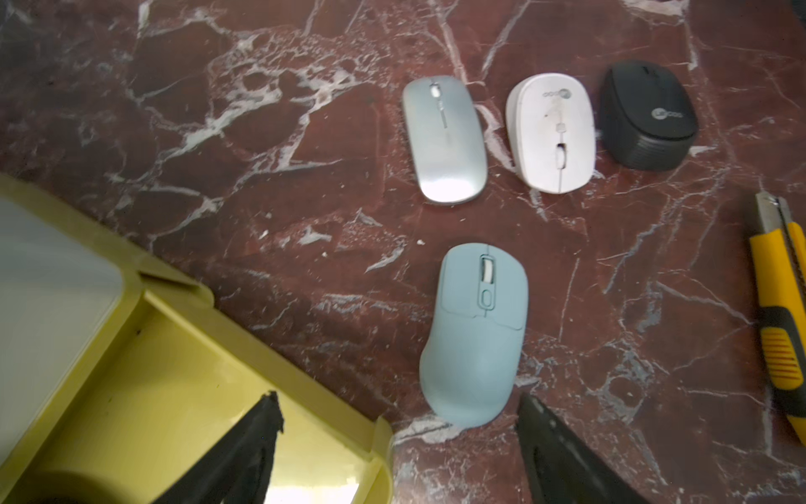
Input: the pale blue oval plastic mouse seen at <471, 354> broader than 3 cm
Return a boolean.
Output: true
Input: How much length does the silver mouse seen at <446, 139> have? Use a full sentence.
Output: The longest measurement of the silver mouse seen at <446, 139> is around 10.4 cm.
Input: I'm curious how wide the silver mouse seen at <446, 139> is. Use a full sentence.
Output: For the silver mouse seen at <446, 139>, the width is 5.6 cm.
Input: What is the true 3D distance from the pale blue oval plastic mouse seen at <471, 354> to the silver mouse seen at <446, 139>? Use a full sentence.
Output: The actual distance between the pale blue oval plastic mouse seen at <471, 354> and the silver mouse seen at <446, 139> is close to 14.4 cm.
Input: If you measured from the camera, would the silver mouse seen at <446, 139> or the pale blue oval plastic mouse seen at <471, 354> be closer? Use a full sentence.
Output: The silver mouse seen at <446, 139> and the pale blue oval plastic mouse seen at <471, 354> differ in depth, and the closer of them is the pale blue oval plastic mouse.
